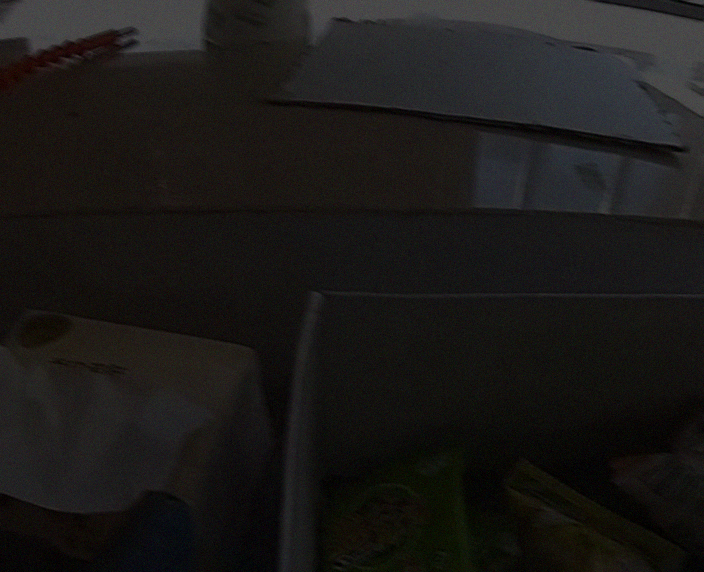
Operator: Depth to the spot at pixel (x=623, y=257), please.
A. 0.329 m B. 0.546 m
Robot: A
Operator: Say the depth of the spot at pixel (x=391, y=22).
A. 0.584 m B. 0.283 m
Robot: A
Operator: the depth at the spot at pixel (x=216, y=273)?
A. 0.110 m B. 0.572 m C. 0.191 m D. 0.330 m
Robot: D
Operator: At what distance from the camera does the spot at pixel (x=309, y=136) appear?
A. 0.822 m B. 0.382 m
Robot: B
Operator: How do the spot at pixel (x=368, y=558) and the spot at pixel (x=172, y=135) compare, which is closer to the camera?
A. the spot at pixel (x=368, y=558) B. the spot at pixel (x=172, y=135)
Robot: A
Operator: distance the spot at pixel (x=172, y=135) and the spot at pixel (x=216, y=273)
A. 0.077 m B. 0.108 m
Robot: B
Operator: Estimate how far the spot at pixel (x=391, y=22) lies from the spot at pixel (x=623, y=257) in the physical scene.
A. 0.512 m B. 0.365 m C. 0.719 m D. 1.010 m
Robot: B
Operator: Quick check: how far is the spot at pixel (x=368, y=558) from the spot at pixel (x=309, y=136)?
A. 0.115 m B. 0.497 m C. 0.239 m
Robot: C
